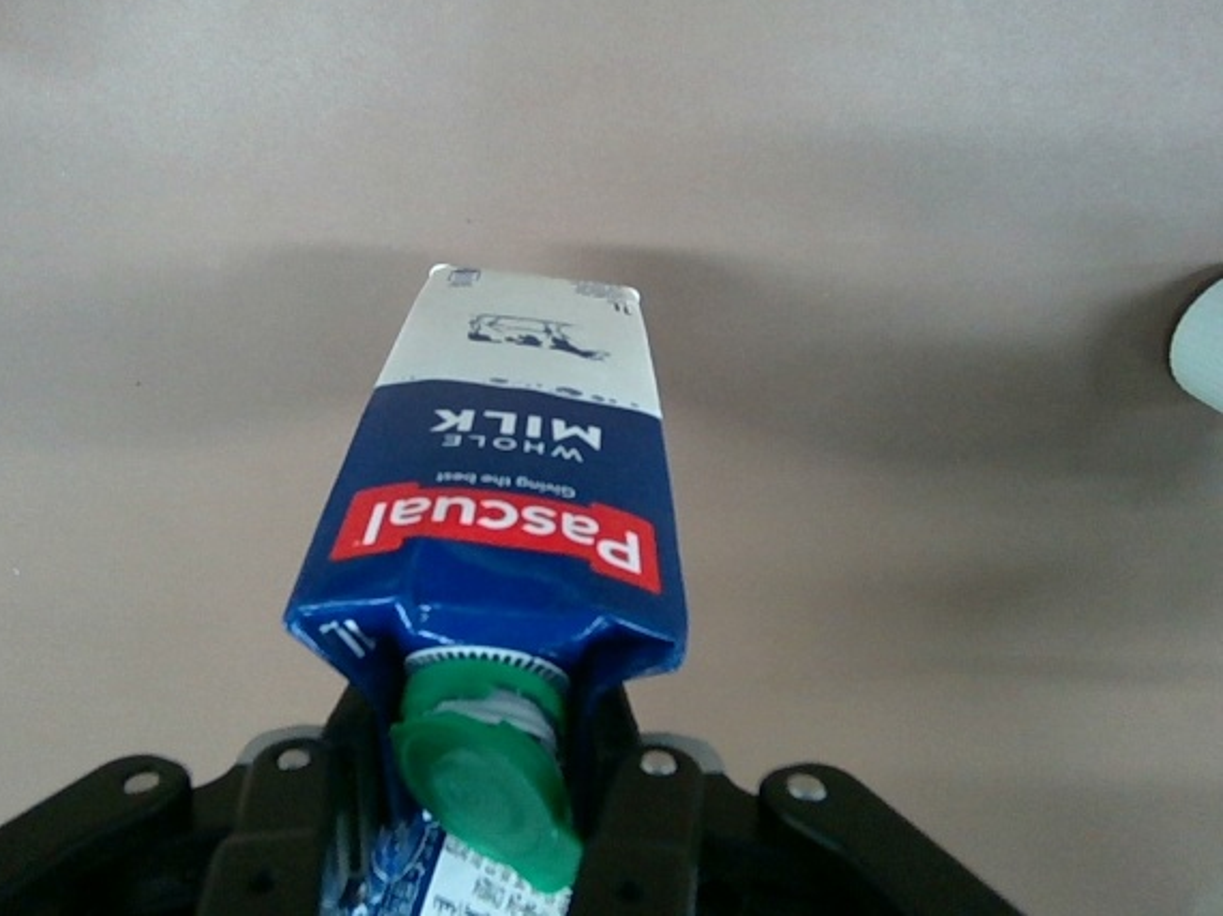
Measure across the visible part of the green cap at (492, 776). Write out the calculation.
Real span ≈ 2.4 cm
Endpoints: (410, 787), (559, 768)
Span in pixels = √((559 - 410)² + (787 - 768)²) = 150 px
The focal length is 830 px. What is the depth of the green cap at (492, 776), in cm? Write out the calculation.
Depth = focal length · real span / span in pixels = 830 · 2.4 / 150 = 13.3 cm
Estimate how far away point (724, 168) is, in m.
0.416
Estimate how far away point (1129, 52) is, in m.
0.395
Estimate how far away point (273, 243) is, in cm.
43.2
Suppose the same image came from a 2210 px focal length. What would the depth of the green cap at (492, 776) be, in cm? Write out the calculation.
Depth = focal length · real span / span in pixels = 2210 · 2.4 / 150 = 35.4 cm
